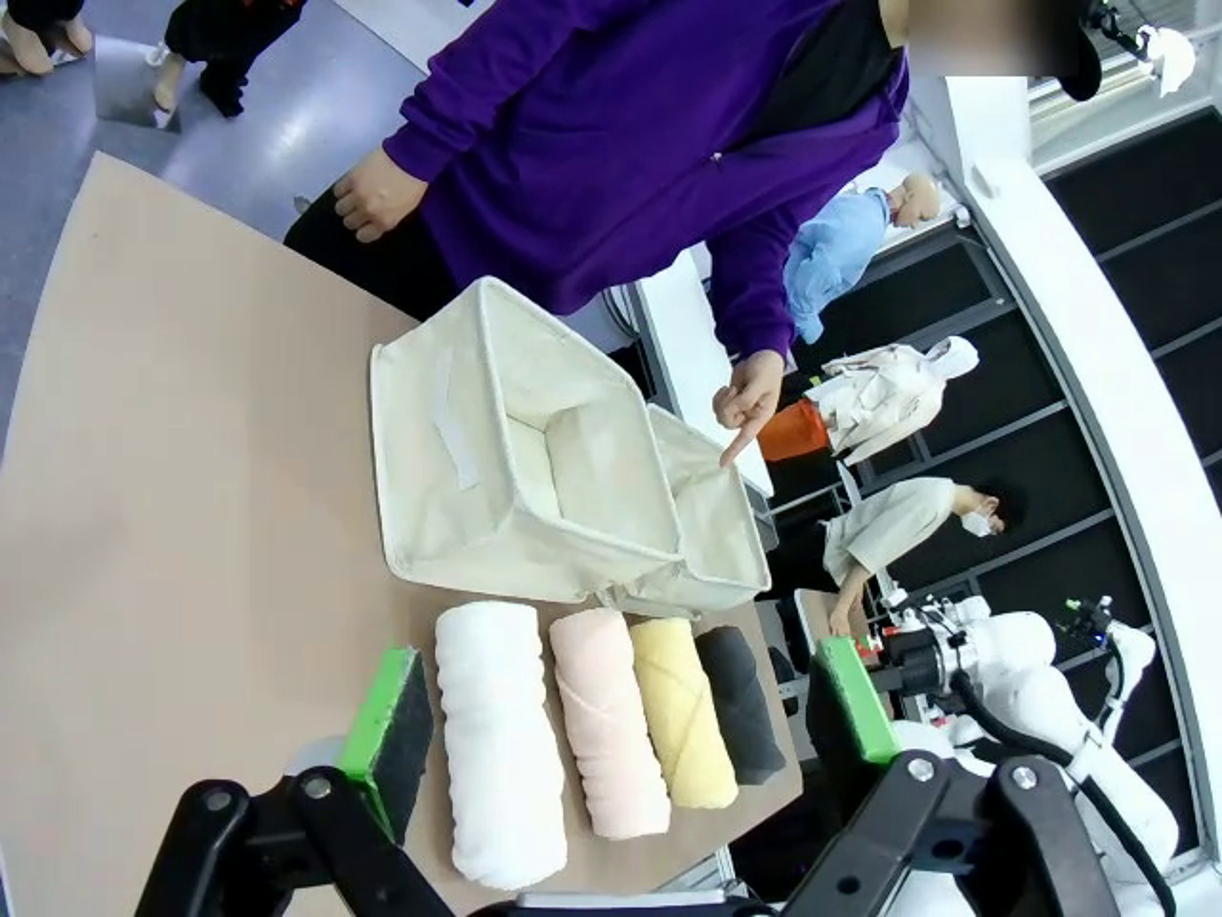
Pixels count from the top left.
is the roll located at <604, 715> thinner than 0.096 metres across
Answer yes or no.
yes

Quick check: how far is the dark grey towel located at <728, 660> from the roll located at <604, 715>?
~0.340 metres

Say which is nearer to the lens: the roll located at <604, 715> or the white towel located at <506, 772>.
the white towel

